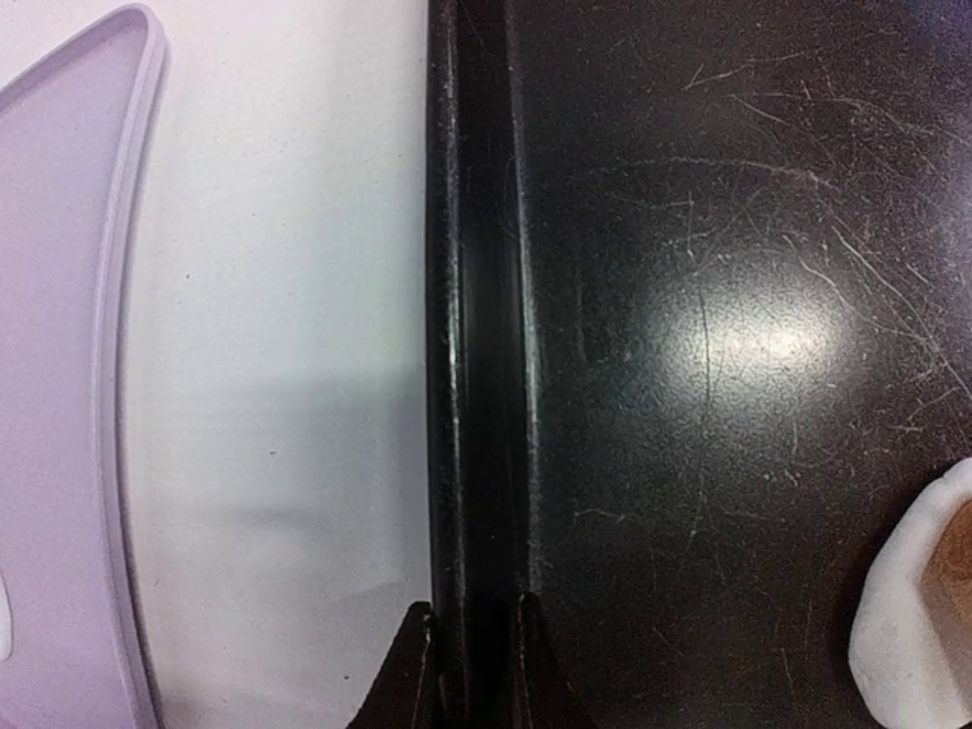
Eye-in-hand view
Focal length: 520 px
need to line the fingers up with the black tray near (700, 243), which way, left or right? -> right
If the gripper moves 8.2 cm in the direction it points, is it still short of the black tray, or not? Answer yes or no. -> no
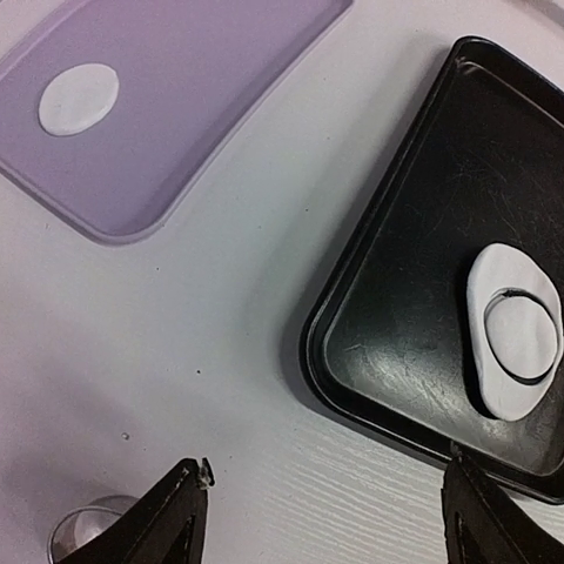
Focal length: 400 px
need to line the fingers up with the purple tray near (194, 61), which way, left or right? -> left
If the gripper moves 40 cm in the direction it points, is it still short of the purple tray near (194, 61), or not? Answer yes or no. -> no
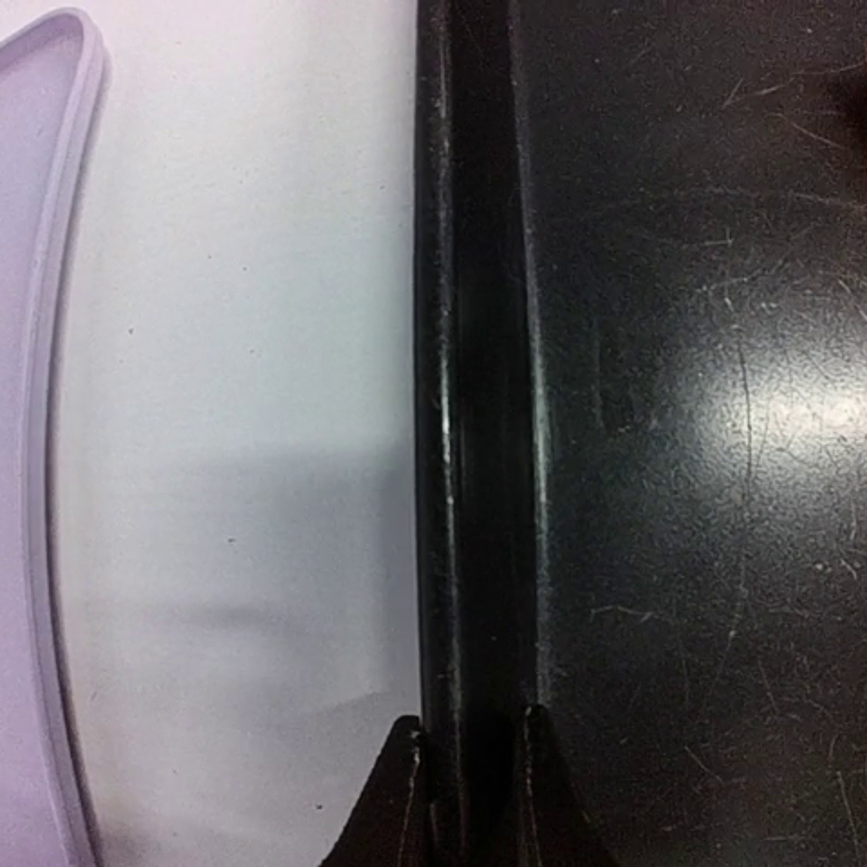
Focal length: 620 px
need to line the fingers up with the black tray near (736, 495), which way, left or right? -> right
If the gripper moves 5 cm in the direction it points, is it still short of the black tray, or not? Answer yes or no. -> no
